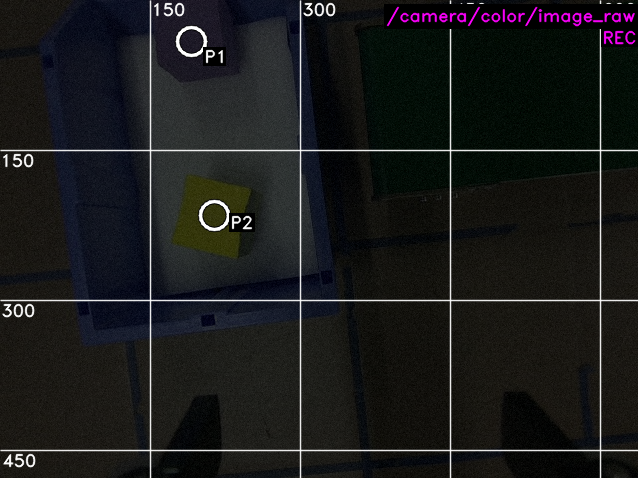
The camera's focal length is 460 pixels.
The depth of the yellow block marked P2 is 40 centimeters.
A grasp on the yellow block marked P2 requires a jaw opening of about 6 centimeters.
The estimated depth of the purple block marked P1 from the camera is 40 centimeters.
